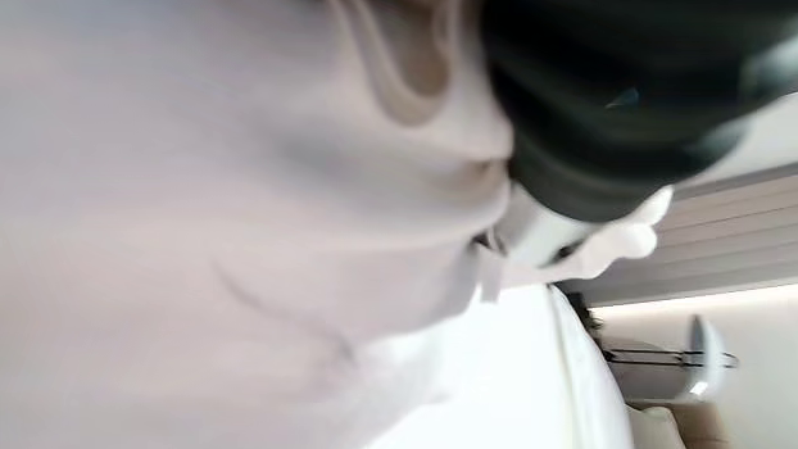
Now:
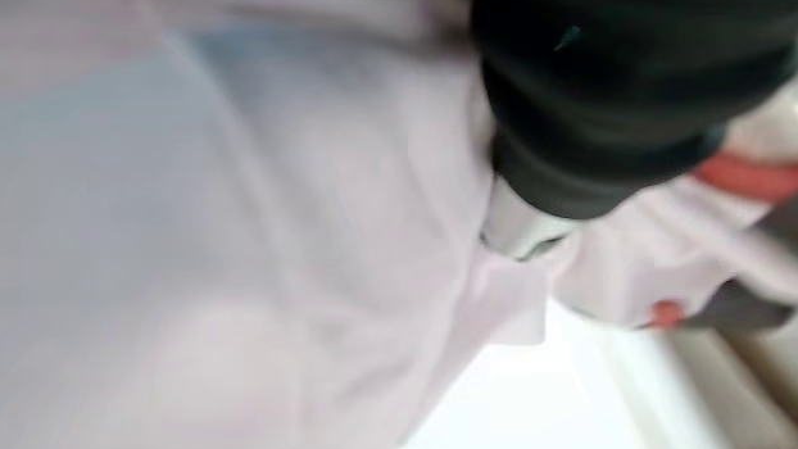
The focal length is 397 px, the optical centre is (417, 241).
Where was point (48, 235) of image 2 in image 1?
out of view
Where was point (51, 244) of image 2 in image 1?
out of view
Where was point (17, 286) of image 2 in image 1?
out of view
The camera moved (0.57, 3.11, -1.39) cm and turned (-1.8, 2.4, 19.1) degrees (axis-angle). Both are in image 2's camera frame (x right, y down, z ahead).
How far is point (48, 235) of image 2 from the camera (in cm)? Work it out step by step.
Same point in image 1: out of view, so can't triangulate
Depth ≈ 6.1 cm
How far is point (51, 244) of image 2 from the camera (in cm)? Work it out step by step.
Same point in image 1: out of view, so can't triangulate
Depth ≈ 6.2 cm
